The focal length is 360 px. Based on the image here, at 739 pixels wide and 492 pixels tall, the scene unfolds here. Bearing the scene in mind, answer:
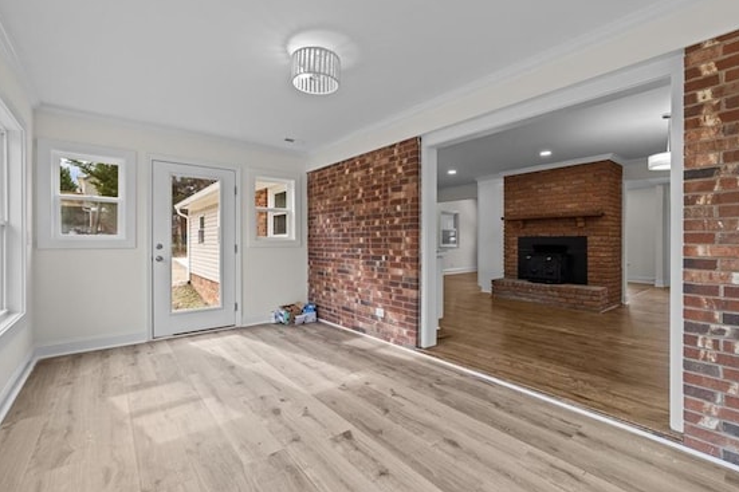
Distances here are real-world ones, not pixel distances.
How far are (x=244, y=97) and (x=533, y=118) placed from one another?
238 cm

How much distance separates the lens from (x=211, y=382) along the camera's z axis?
275cm

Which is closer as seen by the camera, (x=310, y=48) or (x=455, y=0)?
(x=455, y=0)

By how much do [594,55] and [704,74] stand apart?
0.60 metres

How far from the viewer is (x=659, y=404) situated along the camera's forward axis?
2.31 m

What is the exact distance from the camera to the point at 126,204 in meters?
3.74

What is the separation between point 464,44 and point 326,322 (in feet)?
11.6

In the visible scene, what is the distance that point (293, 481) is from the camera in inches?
64.1

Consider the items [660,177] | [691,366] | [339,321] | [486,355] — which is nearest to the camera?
[691,366]

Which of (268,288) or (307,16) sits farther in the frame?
(268,288)

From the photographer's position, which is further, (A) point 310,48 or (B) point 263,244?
(B) point 263,244

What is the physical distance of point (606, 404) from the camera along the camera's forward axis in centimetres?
233

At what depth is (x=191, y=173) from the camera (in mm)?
4119

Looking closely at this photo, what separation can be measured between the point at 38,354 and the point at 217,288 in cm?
167

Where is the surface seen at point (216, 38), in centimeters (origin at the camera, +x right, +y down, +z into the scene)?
(-96, -130, 222)

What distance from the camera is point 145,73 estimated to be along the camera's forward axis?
2.67 metres

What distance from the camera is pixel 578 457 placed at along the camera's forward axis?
5.86 ft

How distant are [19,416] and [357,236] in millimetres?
3097

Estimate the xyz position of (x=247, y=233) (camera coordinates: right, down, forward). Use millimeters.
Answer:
(-1554, -156, 4533)

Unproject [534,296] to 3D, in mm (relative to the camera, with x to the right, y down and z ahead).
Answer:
(2874, 885, 6208)

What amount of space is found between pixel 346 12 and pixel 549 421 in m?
2.66

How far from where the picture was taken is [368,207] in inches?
161

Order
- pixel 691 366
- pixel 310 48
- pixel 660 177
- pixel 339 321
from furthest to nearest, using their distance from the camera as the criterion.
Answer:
pixel 660 177 > pixel 339 321 > pixel 310 48 > pixel 691 366
